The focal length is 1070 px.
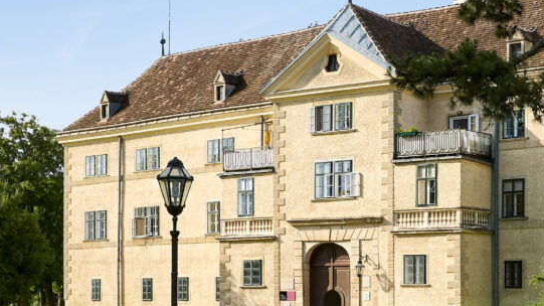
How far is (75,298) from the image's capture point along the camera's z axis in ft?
181

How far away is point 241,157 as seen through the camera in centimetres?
4612

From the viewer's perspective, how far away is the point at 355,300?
4102 centimetres

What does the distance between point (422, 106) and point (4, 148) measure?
3644 centimetres

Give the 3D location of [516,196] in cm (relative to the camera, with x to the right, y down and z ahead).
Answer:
(906, 164, 3914)

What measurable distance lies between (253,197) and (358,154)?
19.9 feet

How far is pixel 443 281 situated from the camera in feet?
126

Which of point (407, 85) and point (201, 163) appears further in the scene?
point (201, 163)

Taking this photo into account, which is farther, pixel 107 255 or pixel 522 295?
pixel 107 255

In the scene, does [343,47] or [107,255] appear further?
[107,255]

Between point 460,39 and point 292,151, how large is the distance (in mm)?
8159

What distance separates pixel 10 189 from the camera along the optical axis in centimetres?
6534

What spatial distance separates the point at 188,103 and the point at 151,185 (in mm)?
4260

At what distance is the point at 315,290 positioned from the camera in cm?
4271

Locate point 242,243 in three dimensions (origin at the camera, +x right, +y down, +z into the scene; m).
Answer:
(-1.18, 3.74, 45.17)

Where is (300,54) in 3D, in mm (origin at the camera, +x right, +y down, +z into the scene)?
(1141, -3937, 43106)

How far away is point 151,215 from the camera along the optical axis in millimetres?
51731

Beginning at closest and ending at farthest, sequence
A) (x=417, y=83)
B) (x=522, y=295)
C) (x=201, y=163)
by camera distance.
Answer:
(x=417, y=83)
(x=522, y=295)
(x=201, y=163)

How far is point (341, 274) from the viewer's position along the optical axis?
138ft

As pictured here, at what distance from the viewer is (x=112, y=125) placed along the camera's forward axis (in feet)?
175

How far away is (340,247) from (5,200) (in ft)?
84.4

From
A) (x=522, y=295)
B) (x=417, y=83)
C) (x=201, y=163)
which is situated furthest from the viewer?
(x=201, y=163)

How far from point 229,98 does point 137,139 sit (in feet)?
19.9
